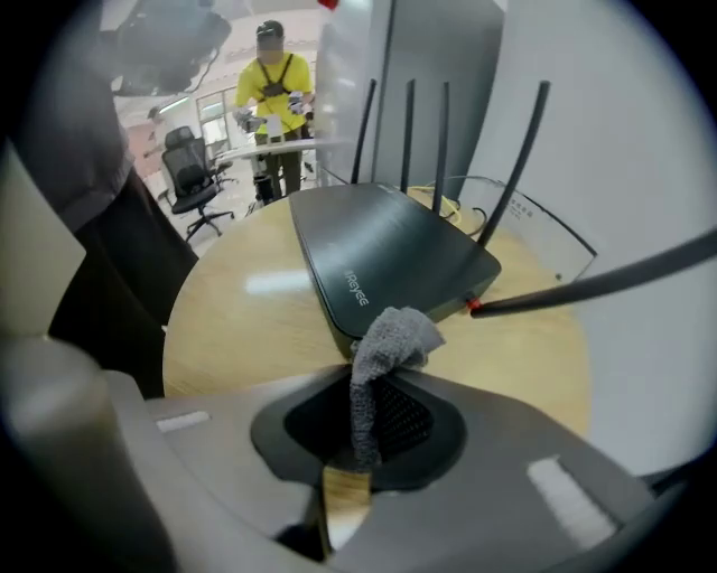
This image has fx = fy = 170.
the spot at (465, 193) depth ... 441 mm.
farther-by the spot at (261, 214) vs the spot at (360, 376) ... 188 mm.
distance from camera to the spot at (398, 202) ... 222 mm.
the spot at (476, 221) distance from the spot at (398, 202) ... 221 mm.
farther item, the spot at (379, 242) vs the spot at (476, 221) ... The spot at (476, 221).
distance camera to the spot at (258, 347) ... 124 mm.
